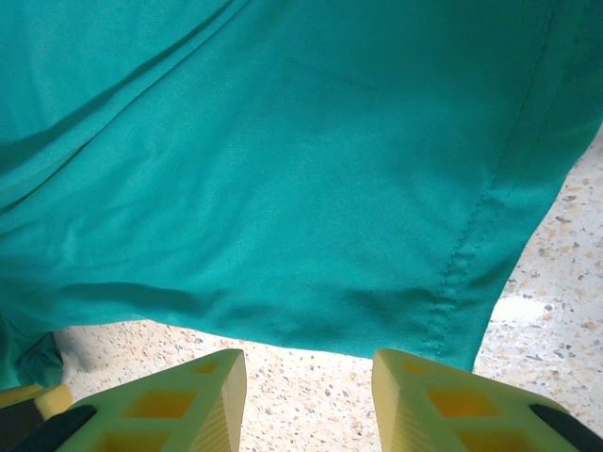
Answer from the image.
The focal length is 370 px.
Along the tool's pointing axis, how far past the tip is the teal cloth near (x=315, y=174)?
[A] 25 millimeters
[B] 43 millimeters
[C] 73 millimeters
C
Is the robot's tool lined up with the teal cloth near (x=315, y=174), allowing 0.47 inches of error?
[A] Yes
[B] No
B
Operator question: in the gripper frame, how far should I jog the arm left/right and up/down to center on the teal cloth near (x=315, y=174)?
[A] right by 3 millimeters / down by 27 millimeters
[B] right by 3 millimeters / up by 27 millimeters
B
